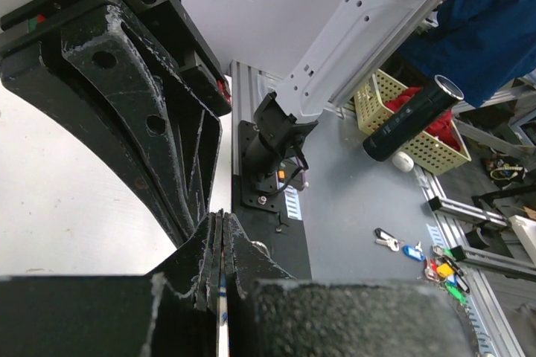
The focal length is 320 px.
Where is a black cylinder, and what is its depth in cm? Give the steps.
Position in the image: (439, 94)
Edge pixels: (401, 108), (421, 130)
Span in the image = sqrt((421 - 401)^2 + (130 - 108)^2) = 30 px
Real span ≈ 6.4 cm
Depth = focal length * real span / span in the image = 320 * 6.4 / 30 = 68.3 cm
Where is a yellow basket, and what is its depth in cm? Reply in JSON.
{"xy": [438, 158], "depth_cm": 81.6}
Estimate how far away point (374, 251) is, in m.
0.589
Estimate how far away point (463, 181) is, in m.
3.162
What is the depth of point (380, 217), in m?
0.652
